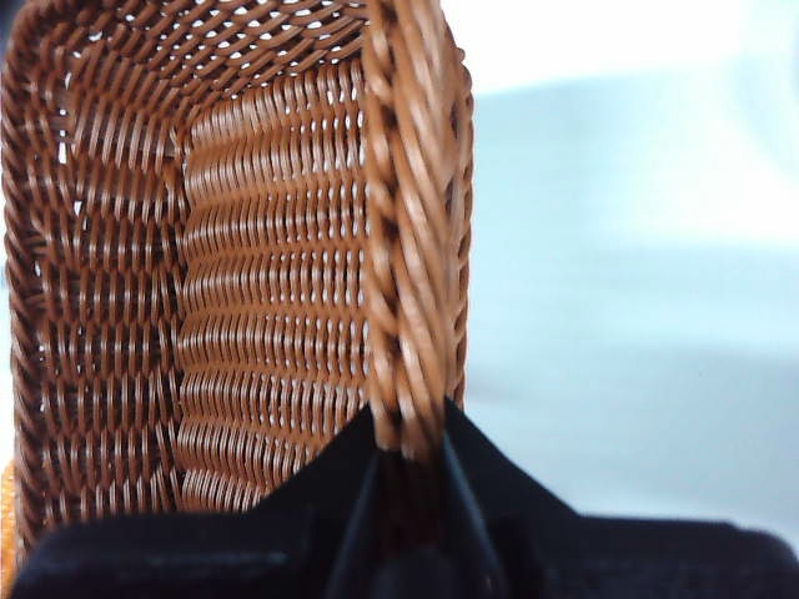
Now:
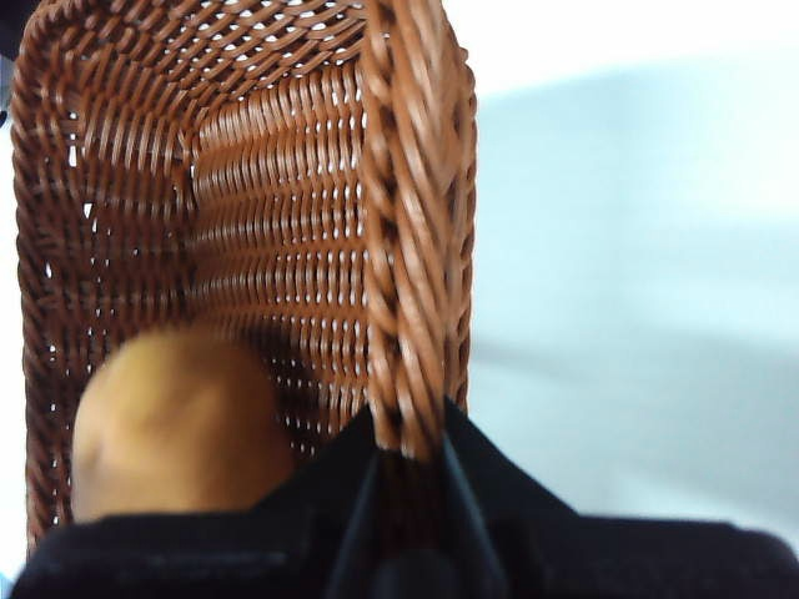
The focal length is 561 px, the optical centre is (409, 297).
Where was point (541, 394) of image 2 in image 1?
hidden
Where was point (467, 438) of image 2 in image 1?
on the gripper
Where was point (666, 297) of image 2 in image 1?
hidden
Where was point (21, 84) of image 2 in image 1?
moved
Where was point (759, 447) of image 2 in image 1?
[514, 420]
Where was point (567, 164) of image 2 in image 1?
hidden
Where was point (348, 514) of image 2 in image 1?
on the gripper
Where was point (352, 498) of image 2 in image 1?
on the gripper
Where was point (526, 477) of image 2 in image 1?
on the gripper
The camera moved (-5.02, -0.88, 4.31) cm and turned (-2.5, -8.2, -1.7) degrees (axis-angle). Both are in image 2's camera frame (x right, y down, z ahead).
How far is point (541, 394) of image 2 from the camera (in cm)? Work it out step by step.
In image 1: hidden, so can't triangulate
Estimated depth: about 27.5 cm
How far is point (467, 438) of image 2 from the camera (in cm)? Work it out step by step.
In image 1: it moves with the camera, so can't triangulate
Estimated depth: about 10.5 cm
